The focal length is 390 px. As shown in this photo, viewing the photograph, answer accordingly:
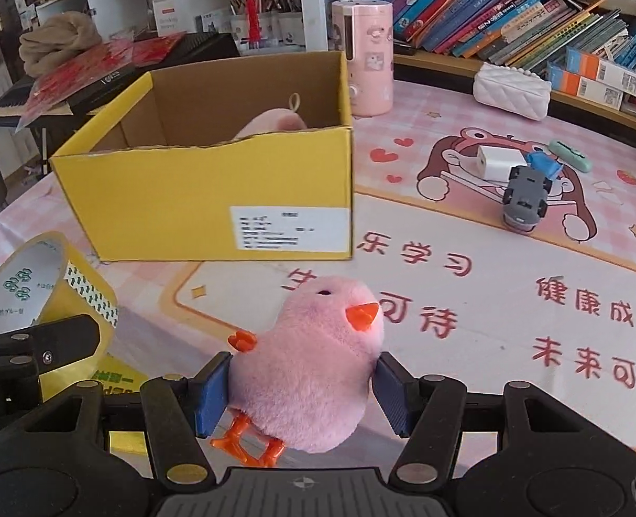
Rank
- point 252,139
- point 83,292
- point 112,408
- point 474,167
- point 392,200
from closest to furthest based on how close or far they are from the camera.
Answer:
point 112,408 < point 83,292 < point 252,139 < point 392,200 < point 474,167

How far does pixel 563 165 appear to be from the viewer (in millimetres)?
426

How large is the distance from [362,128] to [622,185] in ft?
1.208

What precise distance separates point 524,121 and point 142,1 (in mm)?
1241

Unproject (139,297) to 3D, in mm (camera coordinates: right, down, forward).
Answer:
(-148, 31, 300)

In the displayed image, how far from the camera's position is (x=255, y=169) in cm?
25.9

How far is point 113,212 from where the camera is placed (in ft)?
0.944

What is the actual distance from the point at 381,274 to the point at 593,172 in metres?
0.361

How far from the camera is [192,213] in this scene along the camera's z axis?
288 millimetres

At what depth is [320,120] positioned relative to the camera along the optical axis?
442 mm

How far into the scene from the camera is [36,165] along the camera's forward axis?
2.097 metres

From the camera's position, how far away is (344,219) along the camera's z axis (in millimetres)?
288

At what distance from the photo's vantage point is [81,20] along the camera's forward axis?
882 millimetres

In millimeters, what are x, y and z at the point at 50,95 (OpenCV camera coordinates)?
(-651, -408, 734)

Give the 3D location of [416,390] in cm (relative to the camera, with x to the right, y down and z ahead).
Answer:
(2.6, 3.4, 9.5)

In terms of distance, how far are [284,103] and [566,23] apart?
0.523 metres

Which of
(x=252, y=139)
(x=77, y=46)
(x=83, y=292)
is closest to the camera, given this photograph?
(x=83, y=292)

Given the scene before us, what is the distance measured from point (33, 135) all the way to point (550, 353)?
2920 mm

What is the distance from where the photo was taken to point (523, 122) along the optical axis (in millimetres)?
516

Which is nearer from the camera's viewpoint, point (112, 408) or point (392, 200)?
point (112, 408)

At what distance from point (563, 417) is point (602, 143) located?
610 millimetres

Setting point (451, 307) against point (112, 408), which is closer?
point (112, 408)

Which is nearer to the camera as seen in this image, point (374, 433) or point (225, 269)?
point (374, 433)
